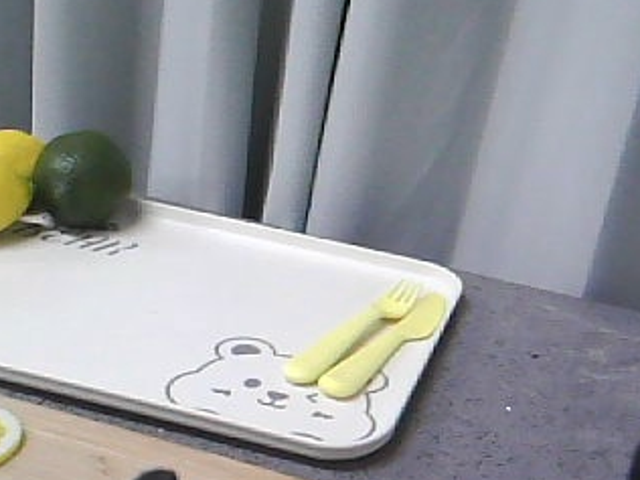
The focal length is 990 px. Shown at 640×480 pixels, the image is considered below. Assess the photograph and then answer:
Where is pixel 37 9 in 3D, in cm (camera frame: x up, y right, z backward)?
(18.3, -22.2, -81.9)

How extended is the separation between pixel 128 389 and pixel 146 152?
362mm

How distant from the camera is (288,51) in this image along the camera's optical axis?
0.77 meters

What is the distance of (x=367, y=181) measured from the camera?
0.78m

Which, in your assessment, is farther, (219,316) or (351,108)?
(351,108)

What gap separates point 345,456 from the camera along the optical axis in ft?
1.61

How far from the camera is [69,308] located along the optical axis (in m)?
0.62

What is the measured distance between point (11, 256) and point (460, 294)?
30.2 centimetres

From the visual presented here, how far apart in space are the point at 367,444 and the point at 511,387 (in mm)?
132

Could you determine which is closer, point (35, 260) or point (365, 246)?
point (35, 260)

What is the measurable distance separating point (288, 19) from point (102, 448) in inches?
16.60

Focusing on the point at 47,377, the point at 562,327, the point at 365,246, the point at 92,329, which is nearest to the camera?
the point at 47,377

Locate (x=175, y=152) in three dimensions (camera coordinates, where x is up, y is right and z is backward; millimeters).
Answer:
(71, -118, -829)

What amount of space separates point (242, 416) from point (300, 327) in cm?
11.5

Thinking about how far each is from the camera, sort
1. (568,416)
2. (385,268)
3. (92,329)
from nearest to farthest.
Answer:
(568,416)
(92,329)
(385,268)

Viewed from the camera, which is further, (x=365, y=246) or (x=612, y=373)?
(x=365, y=246)

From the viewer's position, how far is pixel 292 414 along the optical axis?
52.7cm

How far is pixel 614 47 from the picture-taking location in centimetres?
67.0

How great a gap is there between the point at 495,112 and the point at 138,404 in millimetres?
370

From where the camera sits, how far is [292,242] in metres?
0.74

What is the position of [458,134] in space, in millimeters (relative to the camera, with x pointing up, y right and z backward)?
(82, 107, -761)

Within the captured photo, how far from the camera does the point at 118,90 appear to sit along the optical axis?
2.811 ft

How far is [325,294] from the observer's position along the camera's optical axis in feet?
2.21
